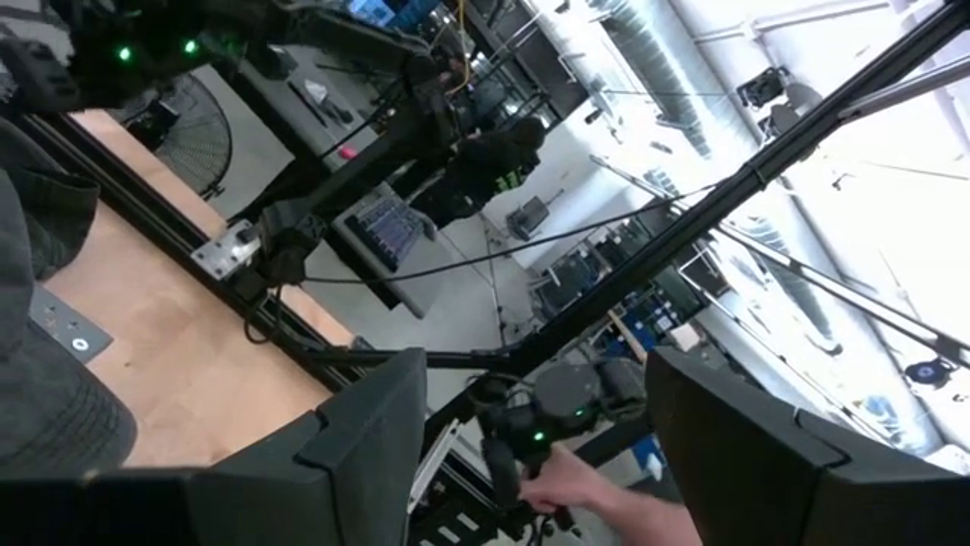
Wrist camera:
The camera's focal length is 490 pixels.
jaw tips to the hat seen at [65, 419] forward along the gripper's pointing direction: 11.1 cm
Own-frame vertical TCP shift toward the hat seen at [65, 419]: down
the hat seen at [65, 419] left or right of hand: left
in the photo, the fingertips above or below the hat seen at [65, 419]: above
